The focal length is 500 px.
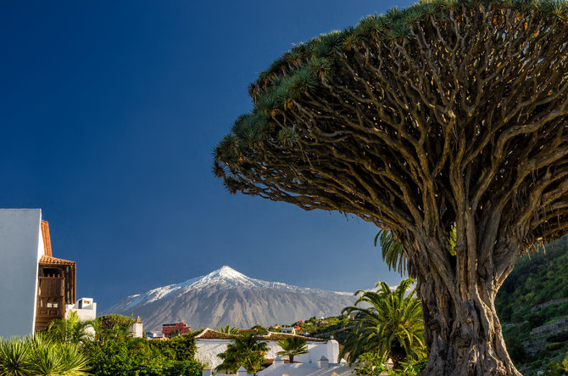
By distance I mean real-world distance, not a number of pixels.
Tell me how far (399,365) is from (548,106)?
1186 centimetres

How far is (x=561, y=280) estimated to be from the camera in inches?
1719

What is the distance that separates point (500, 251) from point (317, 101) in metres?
5.49

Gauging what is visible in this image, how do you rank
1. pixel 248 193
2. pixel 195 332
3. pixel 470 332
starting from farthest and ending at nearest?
pixel 195 332 > pixel 248 193 > pixel 470 332

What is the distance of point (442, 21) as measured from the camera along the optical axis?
11047 mm

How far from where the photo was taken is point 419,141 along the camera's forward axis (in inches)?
447

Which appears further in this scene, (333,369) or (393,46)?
(333,369)

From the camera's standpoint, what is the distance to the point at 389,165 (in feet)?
39.2

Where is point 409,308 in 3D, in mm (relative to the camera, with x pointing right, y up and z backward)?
(4962, -4745, -19844)

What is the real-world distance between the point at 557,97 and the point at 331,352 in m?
22.1

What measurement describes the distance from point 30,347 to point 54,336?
6.13m

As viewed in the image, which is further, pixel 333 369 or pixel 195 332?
pixel 195 332

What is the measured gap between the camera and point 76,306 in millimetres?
37719

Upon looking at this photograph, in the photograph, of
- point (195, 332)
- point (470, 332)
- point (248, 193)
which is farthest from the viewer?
point (195, 332)

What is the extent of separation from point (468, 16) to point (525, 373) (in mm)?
21412

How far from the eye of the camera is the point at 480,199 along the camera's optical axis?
39.7 feet

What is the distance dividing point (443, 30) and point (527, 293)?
1670 inches

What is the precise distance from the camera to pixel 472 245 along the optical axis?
11.2m

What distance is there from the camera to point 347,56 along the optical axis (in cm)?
1188

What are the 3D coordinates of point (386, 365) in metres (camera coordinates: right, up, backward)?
(3.76, -6.53, -18.55)

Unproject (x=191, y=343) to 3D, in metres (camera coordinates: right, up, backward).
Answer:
(-6.21, -10.38, -33.69)

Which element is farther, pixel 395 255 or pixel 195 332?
pixel 195 332

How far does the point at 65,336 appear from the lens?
67.6ft
